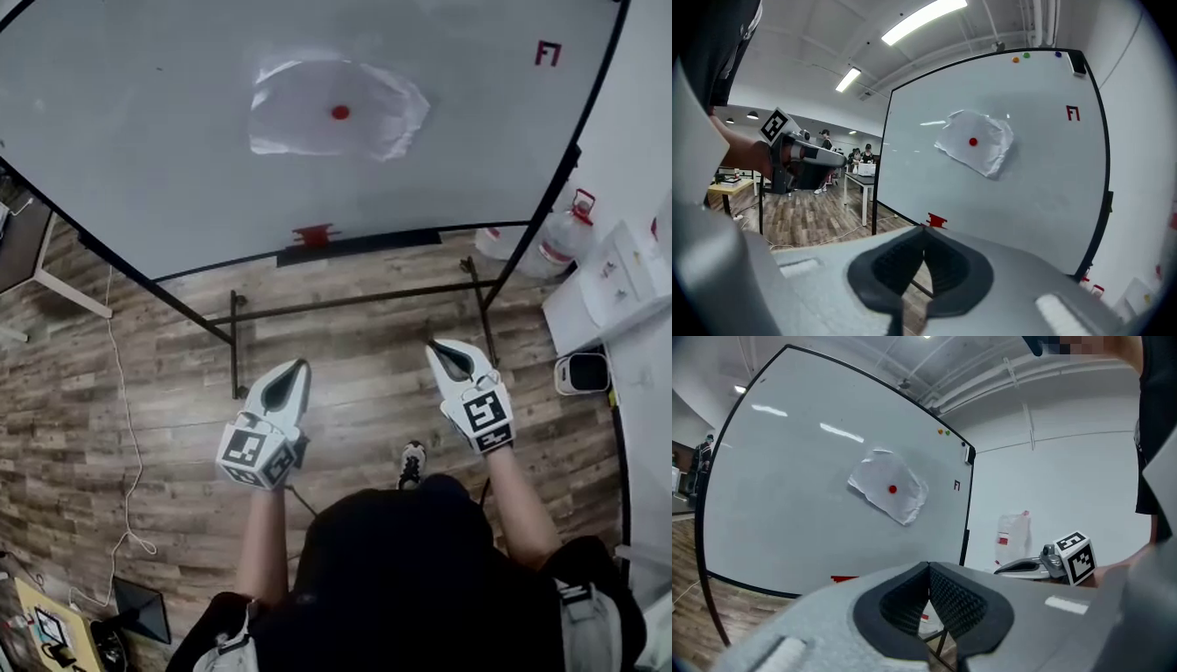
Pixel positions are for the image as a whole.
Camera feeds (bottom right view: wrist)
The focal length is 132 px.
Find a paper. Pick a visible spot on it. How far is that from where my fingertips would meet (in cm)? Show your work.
Where the fingertips would meet: pixel (936, 559), depth ~ 11.0 cm
Paper: pixel (905, 503), depth ~ 53.3 cm
Forward = object depth - fingertip depth = 53.3 - 11.0 = 42.3 cm
Right of the fingertips ~ -10.1 cm
Down from the fingertips ~ -3.5 cm
Distance = sqrt(forward**2 + right**2 + down**2) = sqrt(42.3**2 + (-10.1)**2 + (-3.5)**2) = 43.6 cm
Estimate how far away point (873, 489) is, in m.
0.46
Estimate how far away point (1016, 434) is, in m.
1.34
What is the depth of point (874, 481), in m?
0.46
